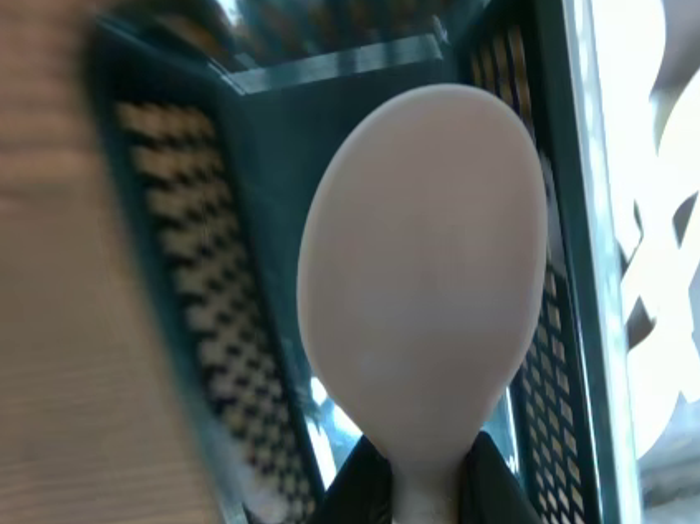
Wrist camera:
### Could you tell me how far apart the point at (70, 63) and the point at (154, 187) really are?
9.8 cm

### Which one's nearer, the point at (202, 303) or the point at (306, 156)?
The point at (202, 303)

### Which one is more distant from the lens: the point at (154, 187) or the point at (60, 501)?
The point at (60, 501)

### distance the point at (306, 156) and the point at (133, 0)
8.7 cm

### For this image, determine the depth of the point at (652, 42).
20.2 cm

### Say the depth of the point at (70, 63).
22.6 cm

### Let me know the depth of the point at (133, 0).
21.9 cm

